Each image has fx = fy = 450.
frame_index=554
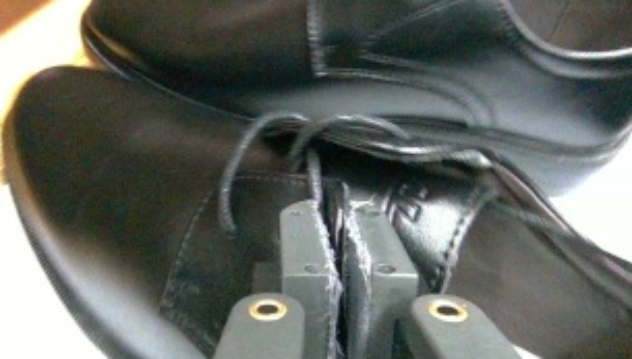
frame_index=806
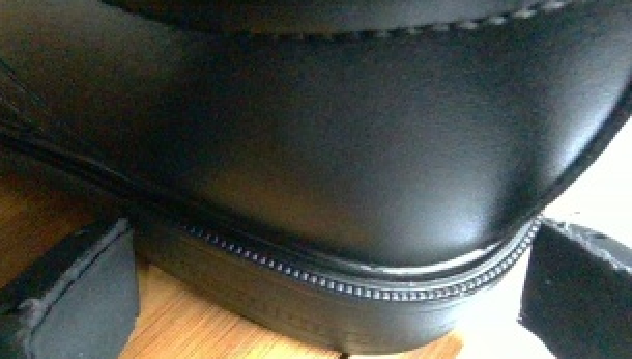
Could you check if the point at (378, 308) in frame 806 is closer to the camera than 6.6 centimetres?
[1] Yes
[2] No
[2] No
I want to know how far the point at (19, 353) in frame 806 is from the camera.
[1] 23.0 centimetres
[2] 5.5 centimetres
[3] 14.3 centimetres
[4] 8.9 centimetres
[2] 5.5 centimetres
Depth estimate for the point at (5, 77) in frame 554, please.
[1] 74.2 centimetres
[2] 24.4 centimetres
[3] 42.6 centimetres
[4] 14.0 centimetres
[2] 24.4 centimetres
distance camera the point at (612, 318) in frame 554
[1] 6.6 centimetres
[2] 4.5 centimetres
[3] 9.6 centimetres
[3] 9.6 centimetres
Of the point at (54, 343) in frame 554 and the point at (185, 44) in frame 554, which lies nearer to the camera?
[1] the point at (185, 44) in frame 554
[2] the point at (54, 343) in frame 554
[2] the point at (54, 343) in frame 554
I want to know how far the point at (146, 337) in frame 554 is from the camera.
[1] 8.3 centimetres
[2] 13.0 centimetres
[2] 13.0 centimetres
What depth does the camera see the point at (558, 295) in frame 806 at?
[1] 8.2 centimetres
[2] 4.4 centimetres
[1] 8.2 centimetres
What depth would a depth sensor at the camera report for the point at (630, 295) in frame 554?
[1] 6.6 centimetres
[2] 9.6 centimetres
[2] 9.6 centimetres
